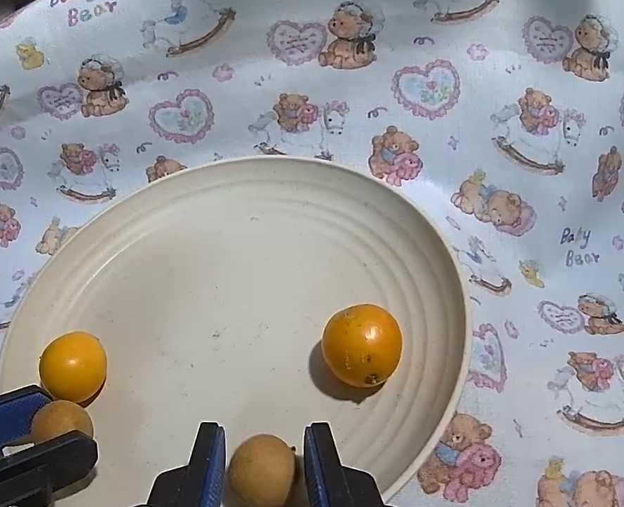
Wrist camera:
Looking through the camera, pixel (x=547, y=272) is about 22.2cm away.
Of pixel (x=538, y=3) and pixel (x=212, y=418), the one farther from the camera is pixel (x=538, y=3).
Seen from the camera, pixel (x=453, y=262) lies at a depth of 15.6cm.
